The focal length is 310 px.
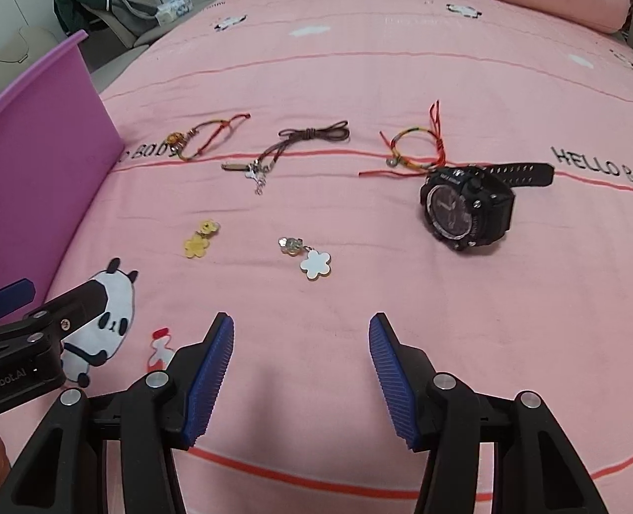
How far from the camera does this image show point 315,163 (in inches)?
10.00

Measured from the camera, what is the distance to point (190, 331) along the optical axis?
7.39 inches

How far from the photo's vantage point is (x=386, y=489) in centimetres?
12.3

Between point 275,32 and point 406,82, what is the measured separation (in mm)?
348

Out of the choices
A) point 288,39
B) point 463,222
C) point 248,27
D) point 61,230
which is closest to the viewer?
point 463,222

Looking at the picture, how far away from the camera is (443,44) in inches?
14.61

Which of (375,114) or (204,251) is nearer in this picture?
(204,251)

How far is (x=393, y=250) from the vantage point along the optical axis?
0.199 meters

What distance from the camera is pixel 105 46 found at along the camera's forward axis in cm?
104.8

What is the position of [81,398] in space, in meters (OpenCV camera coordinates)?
(-0.064, 0.039, 0.058)

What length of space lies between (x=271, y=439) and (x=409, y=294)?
11.8 cm

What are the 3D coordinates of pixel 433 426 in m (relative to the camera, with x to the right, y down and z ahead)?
(0.030, 0.043, 0.065)

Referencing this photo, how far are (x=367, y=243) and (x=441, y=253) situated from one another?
5.2 cm

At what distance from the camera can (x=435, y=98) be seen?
0.945 ft

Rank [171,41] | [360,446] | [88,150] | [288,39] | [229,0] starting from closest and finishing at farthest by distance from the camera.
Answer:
[360,446]
[88,150]
[288,39]
[171,41]
[229,0]

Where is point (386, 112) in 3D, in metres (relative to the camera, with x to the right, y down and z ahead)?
(0.073, -0.147, 0.282)

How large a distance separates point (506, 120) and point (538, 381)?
26.1 centimetres

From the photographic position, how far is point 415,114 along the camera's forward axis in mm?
276

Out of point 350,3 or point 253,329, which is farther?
point 350,3

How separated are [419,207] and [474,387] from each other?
0.433ft

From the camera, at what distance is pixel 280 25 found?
0.508m

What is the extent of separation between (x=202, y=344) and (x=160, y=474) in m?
0.054

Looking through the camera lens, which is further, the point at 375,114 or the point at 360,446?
the point at 375,114
